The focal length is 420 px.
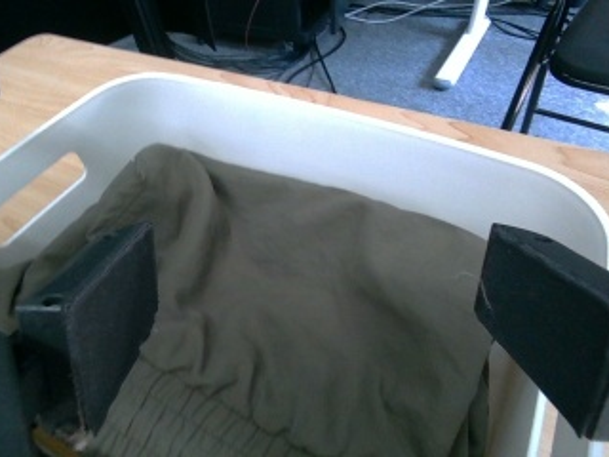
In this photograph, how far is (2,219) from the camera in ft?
1.02

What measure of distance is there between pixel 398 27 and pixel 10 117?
1.66 metres

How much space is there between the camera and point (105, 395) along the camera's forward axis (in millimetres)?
70

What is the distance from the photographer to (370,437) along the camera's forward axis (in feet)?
0.53

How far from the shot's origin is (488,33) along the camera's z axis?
163.9cm

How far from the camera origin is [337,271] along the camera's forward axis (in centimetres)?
22.5

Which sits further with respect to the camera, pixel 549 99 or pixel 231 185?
pixel 549 99

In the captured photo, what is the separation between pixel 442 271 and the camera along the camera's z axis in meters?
0.18

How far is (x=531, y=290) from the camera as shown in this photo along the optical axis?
7.9 cm

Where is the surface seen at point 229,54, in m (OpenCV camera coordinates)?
(-0.291, -0.670, 1.571)

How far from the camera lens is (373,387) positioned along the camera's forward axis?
6.87 inches

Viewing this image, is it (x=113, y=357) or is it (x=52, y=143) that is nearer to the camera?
(x=113, y=357)

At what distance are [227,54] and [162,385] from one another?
1.59m

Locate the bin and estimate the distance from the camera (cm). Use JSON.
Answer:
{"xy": [273, 115], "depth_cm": 23.2}

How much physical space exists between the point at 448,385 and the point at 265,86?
33.4 cm

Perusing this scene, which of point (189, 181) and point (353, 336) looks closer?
point (353, 336)

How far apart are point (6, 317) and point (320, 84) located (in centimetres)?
144.1

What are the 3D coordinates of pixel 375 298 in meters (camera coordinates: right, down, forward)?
(0.033, 0.033, 0.198)
